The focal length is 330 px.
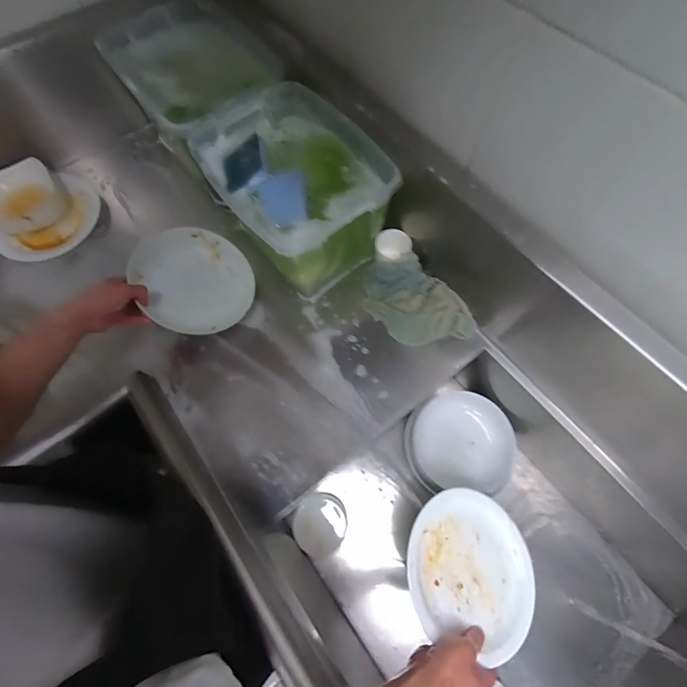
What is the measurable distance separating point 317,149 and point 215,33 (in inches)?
15.06

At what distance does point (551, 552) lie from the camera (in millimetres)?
686

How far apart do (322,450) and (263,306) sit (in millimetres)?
304

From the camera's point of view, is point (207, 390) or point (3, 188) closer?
point (207, 390)

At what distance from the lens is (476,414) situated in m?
0.710

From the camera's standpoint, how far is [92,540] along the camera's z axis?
0.839ft

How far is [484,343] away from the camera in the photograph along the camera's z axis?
0.614 m

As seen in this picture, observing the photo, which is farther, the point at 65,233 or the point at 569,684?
the point at 65,233

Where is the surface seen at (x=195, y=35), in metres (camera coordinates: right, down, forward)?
(-0.323, -0.672, 0.715)

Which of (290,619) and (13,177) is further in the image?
(13,177)

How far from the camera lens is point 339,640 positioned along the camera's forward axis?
586 millimetres

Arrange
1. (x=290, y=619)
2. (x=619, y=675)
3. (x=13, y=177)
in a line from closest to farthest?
(x=290, y=619) → (x=619, y=675) → (x=13, y=177)

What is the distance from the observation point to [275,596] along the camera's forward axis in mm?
494

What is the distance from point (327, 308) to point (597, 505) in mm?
695

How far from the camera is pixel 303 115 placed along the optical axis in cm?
64.2

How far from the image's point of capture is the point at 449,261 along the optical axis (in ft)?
2.104

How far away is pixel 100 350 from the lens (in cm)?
61.2

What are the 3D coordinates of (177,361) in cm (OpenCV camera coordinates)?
(-31.5, 3.5, 62.2)

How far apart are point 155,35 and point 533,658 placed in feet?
4.943

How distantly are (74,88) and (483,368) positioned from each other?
4.034 ft

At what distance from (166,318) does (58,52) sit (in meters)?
0.759

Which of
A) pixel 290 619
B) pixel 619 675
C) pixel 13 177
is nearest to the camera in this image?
pixel 290 619

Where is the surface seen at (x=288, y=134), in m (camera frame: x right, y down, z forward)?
(-0.106, -0.406, 0.635)
